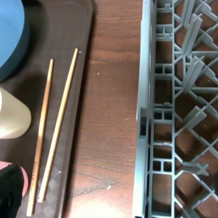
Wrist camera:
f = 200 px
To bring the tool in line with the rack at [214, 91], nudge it right.
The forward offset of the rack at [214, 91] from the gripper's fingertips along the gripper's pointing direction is 18.0 cm.
